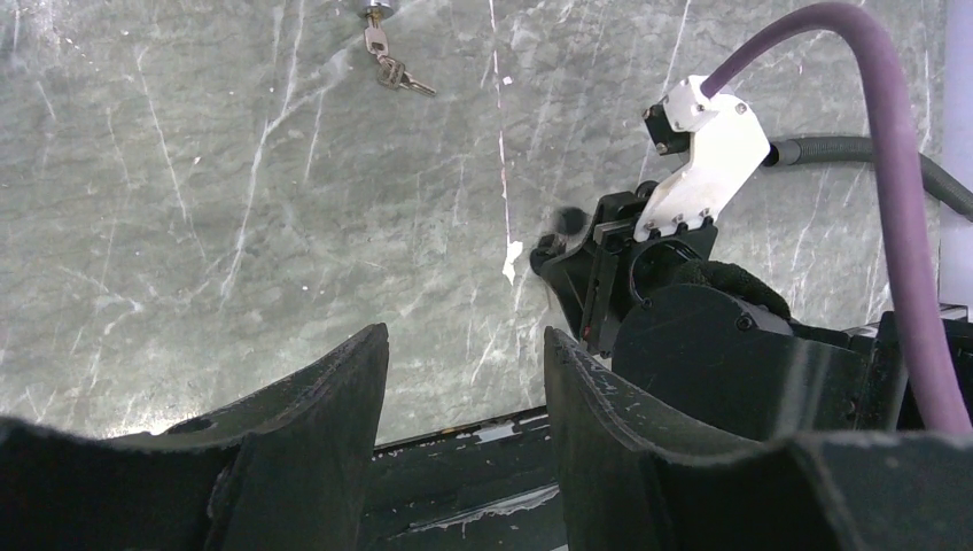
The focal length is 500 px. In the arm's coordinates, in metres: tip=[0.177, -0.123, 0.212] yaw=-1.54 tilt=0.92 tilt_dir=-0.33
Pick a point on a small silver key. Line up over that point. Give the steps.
Small silver key: at (394, 77)
Where the gripper would land: (351, 291)
Gap right in the image ≈ 0.027 m
Gap up in the image ≈ 0.144 m
Image right, in the arm's axes = (cos(yaw), sin(yaw)) = (cos(-1.54), sin(-1.54)) = (0.031, -1.000)
Image up, in the arm's axes = (-sin(yaw), cos(yaw)) = (1.000, 0.031)
Move = gap right * image right + gap up * image up = 0.027 * (0.031, -1.000) + 0.144 * (1.000, 0.031) = (0.145, -0.023) m
Goal = tip + move = (0.177, -0.123) + (0.145, -0.023) = (0.322, -0.146) m
Length of the move = sqrt(0.145^2 + (-0.023)^2) = 0.147 m
Lined up before the move (within 0.02 m)? 0.147 >= 0.02, so no
